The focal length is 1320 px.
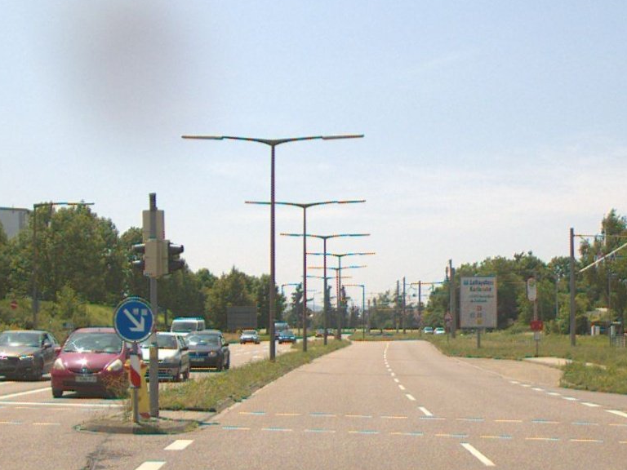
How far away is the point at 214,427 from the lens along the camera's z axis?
20.6m

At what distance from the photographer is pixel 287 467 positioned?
1475 cm

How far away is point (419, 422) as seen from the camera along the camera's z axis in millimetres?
22088

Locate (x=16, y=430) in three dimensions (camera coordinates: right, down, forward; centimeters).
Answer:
(-445, 280, 1984)

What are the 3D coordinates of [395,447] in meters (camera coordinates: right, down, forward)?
(1.08, 2.67, 17.17)

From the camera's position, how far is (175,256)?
2339cm

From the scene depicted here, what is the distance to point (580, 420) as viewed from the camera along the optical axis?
2328 centimetres

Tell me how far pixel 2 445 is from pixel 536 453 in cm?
696

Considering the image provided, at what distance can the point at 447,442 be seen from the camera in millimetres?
18170

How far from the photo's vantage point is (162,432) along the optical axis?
65.5 feet

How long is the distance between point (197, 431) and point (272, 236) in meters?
34.0

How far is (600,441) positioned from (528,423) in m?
3.60

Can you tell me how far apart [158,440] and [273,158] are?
3619 cm

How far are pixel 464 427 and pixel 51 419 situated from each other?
6.84 metres

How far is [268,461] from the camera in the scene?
1526cm

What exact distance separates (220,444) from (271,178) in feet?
121

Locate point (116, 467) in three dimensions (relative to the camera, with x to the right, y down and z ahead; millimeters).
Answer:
(-2165, 2441, 14470)

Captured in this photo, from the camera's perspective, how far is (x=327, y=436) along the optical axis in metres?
18.8
